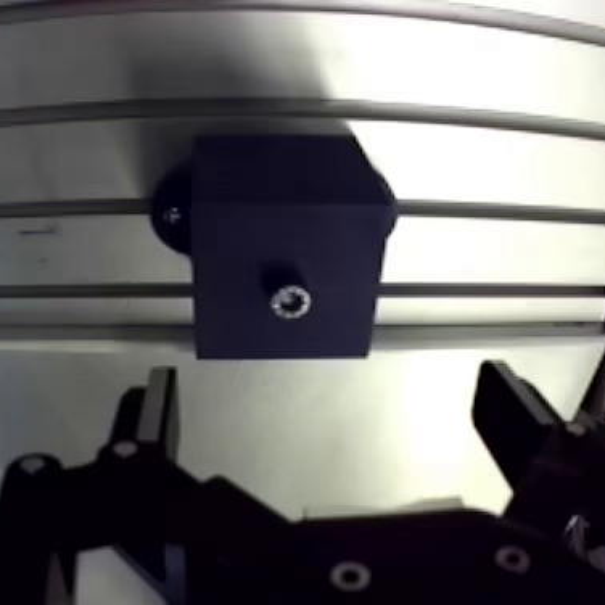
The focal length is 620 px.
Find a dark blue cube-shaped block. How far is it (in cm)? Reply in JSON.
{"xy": [282, 258], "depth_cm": 23.3}
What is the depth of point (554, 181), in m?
0.283
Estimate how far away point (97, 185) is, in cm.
29.0
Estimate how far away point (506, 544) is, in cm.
8.2
